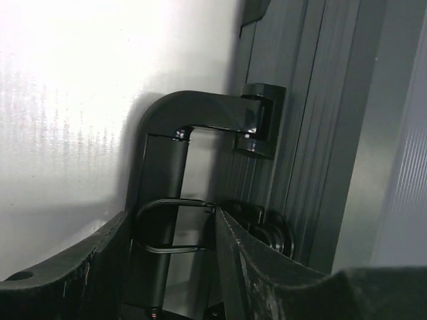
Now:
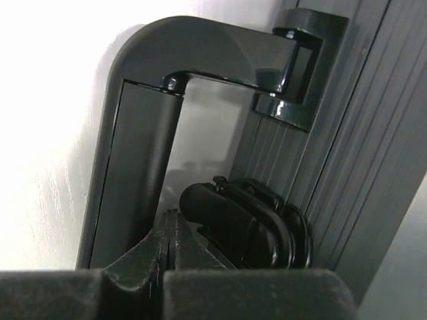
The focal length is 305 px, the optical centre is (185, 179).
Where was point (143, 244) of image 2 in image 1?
on the gripper
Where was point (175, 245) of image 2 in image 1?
on the gripper
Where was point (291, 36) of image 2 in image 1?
moved
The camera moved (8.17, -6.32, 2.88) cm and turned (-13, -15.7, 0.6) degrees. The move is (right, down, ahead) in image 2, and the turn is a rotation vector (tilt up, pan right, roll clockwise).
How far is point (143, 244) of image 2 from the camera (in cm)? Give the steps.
Match in image 1: it moves with the camera, so can't triangulate
Estimated depth ≈ 10.1 cm
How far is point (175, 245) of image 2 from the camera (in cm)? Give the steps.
Match in image 1: it moves with the camera, so can't triangulate
Estimated depth ≈ 9.9 cm
